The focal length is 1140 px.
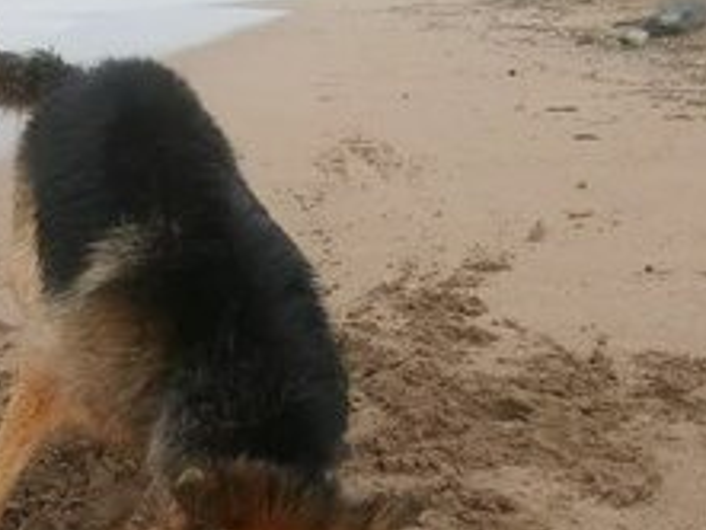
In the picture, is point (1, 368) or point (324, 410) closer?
point (324, 410)

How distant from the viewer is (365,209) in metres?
8.24

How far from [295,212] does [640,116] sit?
4691mm

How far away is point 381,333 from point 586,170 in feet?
12.8

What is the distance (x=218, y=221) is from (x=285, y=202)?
472 centimetres

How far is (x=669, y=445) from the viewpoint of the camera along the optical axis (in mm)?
4806

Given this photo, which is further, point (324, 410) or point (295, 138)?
point (295, 138)

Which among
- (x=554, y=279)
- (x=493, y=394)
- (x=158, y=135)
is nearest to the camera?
(x=158, y=135)

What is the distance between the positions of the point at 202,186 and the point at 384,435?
1.47m

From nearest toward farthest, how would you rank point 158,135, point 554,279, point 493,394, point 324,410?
point 324,410, point 158,135, point 493,394, point 554,279

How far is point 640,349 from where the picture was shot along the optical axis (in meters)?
5.78

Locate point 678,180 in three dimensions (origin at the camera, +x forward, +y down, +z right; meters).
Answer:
(8.90, -0.58, 2.27)

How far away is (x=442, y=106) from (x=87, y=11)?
1480 centimetres

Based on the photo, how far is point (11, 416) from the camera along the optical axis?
3.80m

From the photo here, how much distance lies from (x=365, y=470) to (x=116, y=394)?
1344 mm

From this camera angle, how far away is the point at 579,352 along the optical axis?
18.8ft

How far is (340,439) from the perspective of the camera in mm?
3319

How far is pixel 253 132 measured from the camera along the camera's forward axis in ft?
35.8

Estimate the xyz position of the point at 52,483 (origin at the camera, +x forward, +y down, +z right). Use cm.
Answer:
(429, 85, -116)

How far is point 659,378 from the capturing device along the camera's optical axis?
17.8 feet

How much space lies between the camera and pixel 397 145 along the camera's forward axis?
10409 mm

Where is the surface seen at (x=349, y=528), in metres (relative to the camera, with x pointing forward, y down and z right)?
(2.81, 0.65, -0.01)

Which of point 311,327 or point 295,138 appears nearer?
point 311,327
